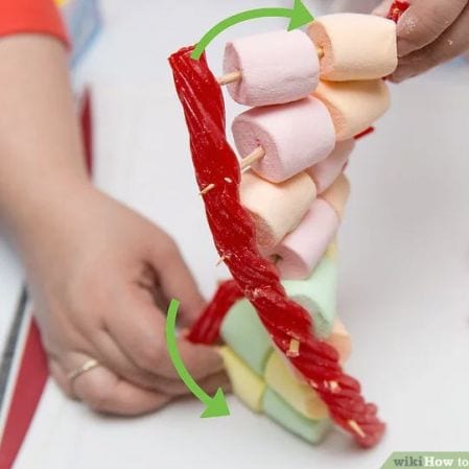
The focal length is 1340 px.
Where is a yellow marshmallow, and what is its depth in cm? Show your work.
Position in the image: (353, 48)
Opposite edges: (309, 37), (397, 53)
Span in pixels = √((397 − 309)² + (53 − 37)²) = 89 px
Actual span ≈ 2.8 cm
Distance from the camera = focal length × actual span / span in pixels = 1340 × 2.8 / 89 = 42.2 cm
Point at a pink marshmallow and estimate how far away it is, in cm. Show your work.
Position in the image: (285, 137)
Opposite edges: (235, 144), (334, 130)
Span in pixels = √((334 − 235)² + (144 − 130)²) = 100 px
Actual span ≈ 3.1 cm
Distance from the camera = focal length × actual span / span in pixels = 1340 × 3.1 / 100 = 41.5 cm
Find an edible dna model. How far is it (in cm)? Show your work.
Position in the image: (286, 211)
Opposite edges: (286, 32), (286, 427)
Span in pixels = 427 − 32 = 395 px
Actual span ≈ 12.8 cm
Distance from the camera = focal length × actual span / span in pixels = 1340 × 12.8 / 395 = 43.4 cm
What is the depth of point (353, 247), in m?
0.57
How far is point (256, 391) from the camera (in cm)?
50.2
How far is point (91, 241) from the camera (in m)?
0.51
